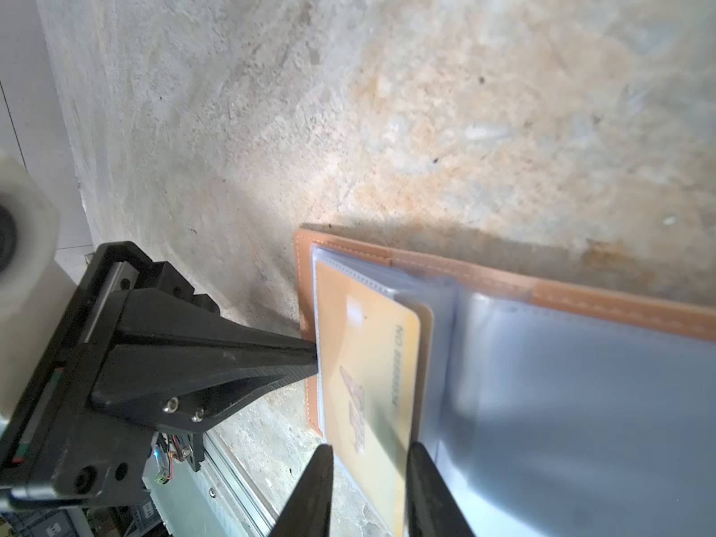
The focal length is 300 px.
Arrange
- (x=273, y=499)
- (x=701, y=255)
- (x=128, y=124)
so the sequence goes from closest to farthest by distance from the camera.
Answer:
1. (x=701, y=255)
2. (x=273, y=499)
3. (x=128, y=124)

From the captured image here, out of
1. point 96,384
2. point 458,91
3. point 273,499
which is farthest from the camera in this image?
point 273,499

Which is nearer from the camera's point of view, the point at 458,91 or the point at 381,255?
the point at 458,91

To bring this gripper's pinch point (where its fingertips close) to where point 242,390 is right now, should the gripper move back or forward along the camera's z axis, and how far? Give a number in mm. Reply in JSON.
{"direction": "forward", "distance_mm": 53}

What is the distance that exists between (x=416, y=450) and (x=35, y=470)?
4.64 inches

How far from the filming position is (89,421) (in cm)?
10.4

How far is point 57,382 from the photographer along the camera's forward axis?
0.109 metres

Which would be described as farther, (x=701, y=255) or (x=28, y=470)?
(x=28, y=470)

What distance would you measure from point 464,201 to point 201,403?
14.3 centimetres

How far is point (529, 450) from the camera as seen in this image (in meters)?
0.073

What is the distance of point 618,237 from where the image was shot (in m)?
0.068

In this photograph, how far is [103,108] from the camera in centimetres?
29.0

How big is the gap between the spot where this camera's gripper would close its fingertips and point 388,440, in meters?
0.011

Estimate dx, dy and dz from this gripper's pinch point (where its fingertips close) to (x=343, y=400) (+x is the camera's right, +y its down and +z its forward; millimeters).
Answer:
(-6, -9, 22)

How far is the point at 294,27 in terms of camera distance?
12.0 centimetres

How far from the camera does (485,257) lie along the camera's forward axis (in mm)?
88

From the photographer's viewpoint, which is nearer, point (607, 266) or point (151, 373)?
point (607, 266)

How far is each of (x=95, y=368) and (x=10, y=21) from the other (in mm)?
536

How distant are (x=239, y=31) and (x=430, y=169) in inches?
4.40

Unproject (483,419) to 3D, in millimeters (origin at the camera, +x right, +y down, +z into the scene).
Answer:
(34, 39, 78)

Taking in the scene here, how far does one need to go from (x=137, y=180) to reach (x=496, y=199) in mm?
304

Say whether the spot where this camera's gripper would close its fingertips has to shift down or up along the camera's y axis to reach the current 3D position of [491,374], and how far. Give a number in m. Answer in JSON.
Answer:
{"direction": "up", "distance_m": 0.031}

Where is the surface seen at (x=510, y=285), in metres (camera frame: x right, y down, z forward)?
(0.041, 0.005, 0.079)

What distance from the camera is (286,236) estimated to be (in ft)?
0.492

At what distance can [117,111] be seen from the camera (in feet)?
0.877

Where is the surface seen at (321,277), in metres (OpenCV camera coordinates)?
(-0.014, 0.004, 0.112)

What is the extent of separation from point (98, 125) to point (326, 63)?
0.320 meters
